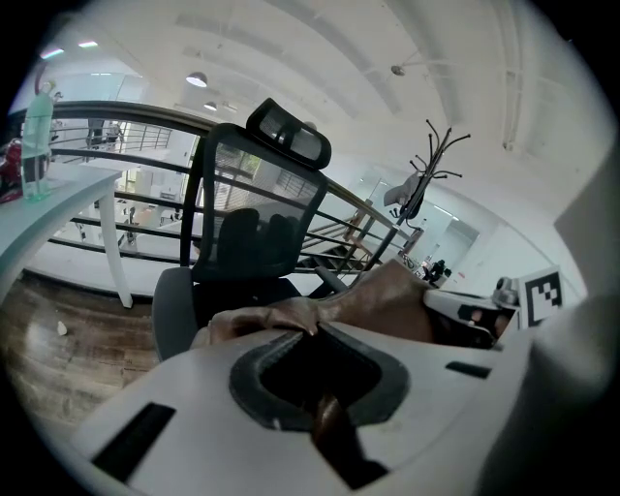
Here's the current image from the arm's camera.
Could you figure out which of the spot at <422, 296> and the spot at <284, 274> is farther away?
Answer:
The spot at <284, 274>
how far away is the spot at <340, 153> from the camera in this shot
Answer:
Approximately 12.3 ft
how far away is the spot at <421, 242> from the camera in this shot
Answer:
Approximately 11.3 ft
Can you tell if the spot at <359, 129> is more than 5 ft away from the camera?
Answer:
Yes
